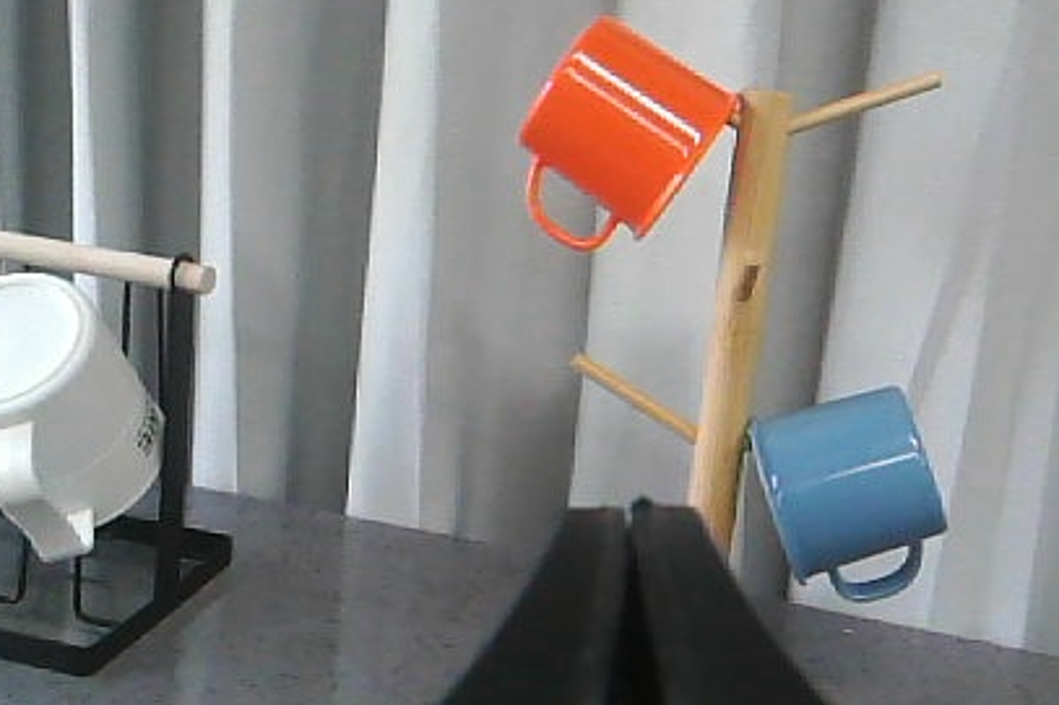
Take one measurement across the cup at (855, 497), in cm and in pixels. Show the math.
True size ≈ 6.7 cm
Opposite edges: (776, 522), (930, 474)
Apparent size = √((930 − 776)² + (522 − 474)²) = 161 px
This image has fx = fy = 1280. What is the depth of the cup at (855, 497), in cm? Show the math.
Depth = focal length × true size ÷ apparent size = 1280 × 6.7 ÷ 161 = 53.3 cm
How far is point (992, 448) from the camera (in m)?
0.677
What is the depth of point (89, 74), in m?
0.770
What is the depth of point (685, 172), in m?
0.509
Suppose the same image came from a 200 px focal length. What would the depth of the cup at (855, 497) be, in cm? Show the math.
Depth = focal length × true size ÷ apparent size = 200 × 6.7 ÷ 161 = 8.3 cm
